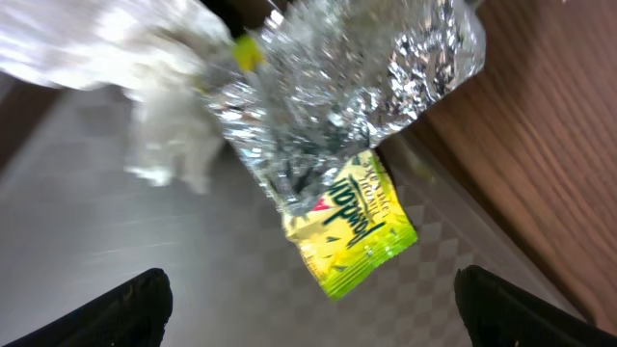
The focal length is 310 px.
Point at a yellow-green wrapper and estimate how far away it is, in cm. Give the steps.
Pixel: (354, 231)
Edge pixels: (304, 260), (394, 191)
Span in pixels = sqrt((394 - 304)^2 + (260 - 191)^2) = 113 px
Actual span ≈ 5.4 cm
Depth = focal length * actual span / span in pixels = 310 * 5.4 / 113 = 14.8 cm
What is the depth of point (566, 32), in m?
0.16
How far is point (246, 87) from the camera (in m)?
0.10
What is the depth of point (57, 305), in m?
0.14
